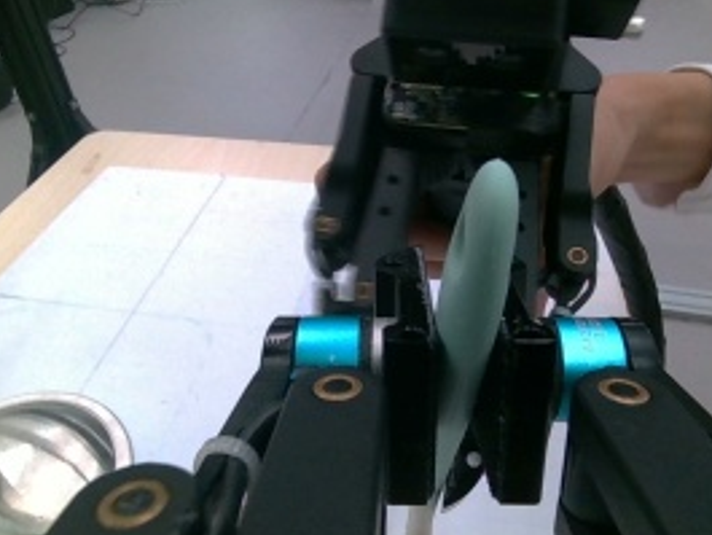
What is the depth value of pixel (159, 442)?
Approximately 37.2cm.
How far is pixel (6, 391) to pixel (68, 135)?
Approximately 106.9cm.
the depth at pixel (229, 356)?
Approximately 42.2cm.
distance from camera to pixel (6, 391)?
Approximately 40.6cm.
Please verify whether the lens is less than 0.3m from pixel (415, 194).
Yes.
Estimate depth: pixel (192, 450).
Approximately 36.6cm.
